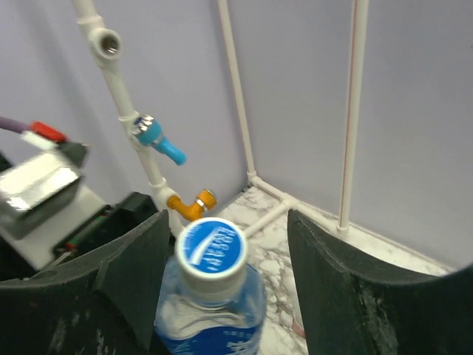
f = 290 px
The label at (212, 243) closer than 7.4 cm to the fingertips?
yes
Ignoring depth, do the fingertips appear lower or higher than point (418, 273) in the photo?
higher
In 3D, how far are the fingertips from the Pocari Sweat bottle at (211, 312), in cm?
4.5
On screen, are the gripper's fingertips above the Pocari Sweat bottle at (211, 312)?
yes
